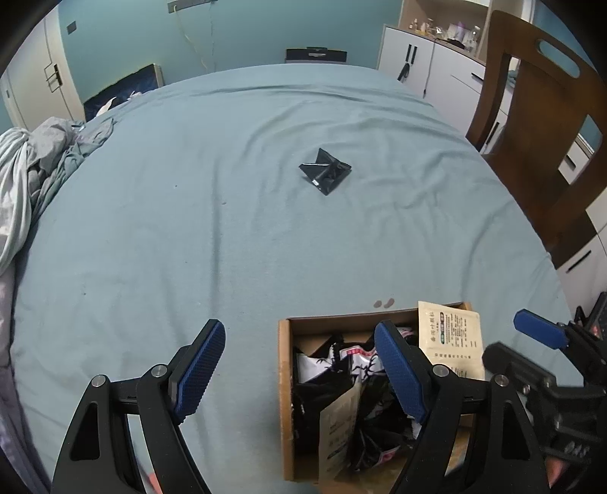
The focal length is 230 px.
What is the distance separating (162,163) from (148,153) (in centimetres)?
7.1

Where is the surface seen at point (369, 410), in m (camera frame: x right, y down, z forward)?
(0.055, 0.122, 0.156)

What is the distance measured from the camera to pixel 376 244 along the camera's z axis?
28.5cm

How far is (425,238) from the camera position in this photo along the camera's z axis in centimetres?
29.4

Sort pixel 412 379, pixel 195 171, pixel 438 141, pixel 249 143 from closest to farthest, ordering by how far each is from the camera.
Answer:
pixel 412 379 → pixel 195 171 → pixel 249 143 → pixel 438 141

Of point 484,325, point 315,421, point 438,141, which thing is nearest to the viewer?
point 315,421

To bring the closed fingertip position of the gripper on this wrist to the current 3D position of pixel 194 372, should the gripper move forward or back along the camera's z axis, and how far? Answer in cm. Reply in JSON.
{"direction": "back", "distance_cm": 5.5}

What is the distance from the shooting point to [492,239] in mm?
303

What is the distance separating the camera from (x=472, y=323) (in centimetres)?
16.1

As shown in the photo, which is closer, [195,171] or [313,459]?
[313,459]

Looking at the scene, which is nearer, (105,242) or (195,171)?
(105,242)

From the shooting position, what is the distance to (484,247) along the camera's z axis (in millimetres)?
293

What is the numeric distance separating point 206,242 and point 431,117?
648mm

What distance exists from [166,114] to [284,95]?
12.43 inches

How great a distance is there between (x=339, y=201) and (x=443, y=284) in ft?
0.594

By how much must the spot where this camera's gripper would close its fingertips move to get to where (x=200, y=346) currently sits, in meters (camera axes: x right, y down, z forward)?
(-0.043, 0.002, -0.042)

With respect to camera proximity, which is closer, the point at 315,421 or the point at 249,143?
the point at 315,421

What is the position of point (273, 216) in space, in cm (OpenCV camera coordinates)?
(-3.6, -5.5, 29.7)

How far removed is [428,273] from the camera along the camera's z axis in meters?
0.269

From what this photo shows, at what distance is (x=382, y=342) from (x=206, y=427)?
19.7 cm

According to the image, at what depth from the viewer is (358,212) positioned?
0.308m

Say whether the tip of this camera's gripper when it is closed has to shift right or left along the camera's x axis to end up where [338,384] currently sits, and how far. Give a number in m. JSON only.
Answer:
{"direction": "right", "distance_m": 0.029}

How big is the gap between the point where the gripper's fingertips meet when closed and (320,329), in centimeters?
7.9

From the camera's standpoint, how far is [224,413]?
185mm

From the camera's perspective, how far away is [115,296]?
229mm

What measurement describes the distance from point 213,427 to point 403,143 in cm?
54.5

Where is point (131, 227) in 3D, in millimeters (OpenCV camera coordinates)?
(-251, -47, 280)
